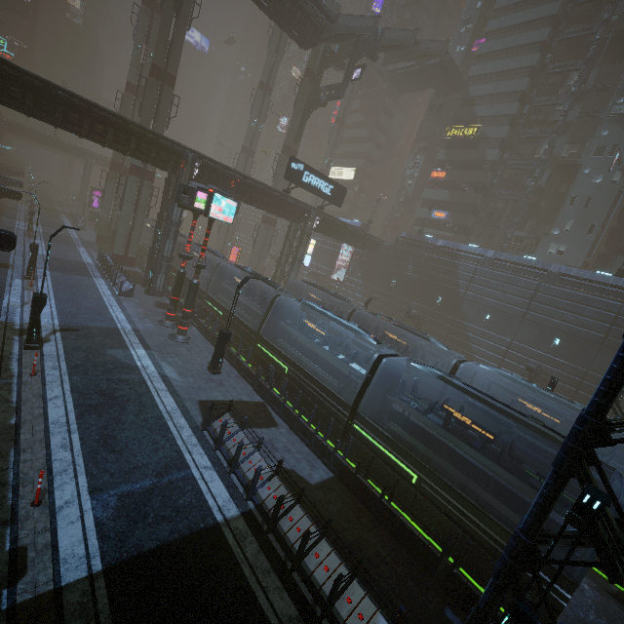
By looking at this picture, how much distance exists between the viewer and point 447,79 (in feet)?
151

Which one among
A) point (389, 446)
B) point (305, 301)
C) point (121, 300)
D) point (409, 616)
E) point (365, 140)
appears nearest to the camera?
point (409, 616)

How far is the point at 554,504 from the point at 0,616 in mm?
11030

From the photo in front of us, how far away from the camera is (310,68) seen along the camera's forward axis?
37.8 meters

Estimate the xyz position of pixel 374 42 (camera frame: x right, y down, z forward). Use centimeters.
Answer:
(701, -3005, 3478)

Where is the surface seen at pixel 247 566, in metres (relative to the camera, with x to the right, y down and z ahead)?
(-1.66, 6.52, 7.97)

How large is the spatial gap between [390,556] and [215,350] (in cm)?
1186

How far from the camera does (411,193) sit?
52.8m

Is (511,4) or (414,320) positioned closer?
(414,320)

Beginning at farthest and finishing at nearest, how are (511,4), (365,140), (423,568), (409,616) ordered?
1. (365,140)
2. (511,4)
3. (423,568)
4. (409,616)

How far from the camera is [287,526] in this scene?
902 centimetres

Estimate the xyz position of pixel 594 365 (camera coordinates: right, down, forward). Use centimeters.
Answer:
(2388, 449, 2639)

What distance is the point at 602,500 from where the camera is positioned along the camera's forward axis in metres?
5.35

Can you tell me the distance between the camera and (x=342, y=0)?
246ft

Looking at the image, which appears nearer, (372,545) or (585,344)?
(372,545)

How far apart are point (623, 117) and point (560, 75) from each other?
10393 millimetres

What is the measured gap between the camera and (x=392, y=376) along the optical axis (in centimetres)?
1438

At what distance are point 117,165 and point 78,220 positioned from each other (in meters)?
12.5

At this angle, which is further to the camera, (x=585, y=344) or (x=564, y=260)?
(x=564, y=260)

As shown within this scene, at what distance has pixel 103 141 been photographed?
20969mm

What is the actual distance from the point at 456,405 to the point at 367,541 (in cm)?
1234

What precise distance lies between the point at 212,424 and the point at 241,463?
2.35 meters

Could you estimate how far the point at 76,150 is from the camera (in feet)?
200
